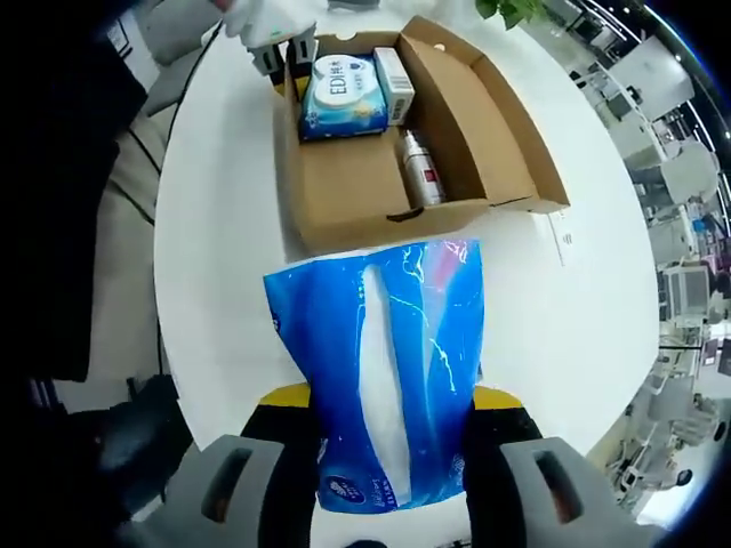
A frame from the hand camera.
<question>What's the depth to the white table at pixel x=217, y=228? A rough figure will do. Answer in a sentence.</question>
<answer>The z-distance from the camera to the white table at pixel x=217, y=228 is 0.22 meters.</answer>
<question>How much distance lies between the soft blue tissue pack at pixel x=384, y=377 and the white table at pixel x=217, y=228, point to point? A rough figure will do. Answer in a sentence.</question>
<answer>The segment joining the soft blue tissue pack at pixel x=384, y=377 and the white table at pixel x=217, y=228 has a length of 0.26 meters.</answer>
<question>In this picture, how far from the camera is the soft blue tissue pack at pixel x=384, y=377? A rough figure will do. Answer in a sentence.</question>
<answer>Seen from the camera, the soft blue tissue pack at pixel x=384, y=377 lies at a depth of 0.08 meters.</answer>
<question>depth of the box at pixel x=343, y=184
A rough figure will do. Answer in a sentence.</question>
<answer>The range from the camera to the box at pixel x=343, y=184 is 0.25 meters.</answer>
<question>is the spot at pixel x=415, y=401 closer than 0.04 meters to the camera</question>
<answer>No</answer>
